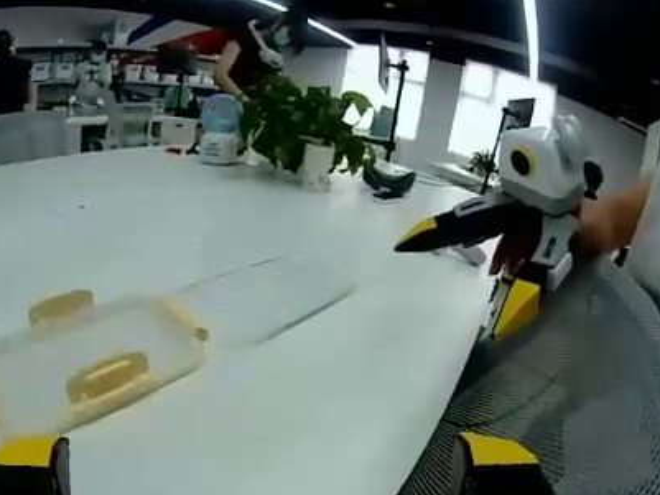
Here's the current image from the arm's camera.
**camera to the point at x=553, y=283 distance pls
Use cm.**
23.7 cm

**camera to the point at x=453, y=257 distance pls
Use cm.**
63.9 cm

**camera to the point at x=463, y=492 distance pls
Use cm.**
7.4 cm

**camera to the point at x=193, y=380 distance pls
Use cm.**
22.7 cm

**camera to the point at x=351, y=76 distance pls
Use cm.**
582.0 cm

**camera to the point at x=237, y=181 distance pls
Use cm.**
81.7 cm

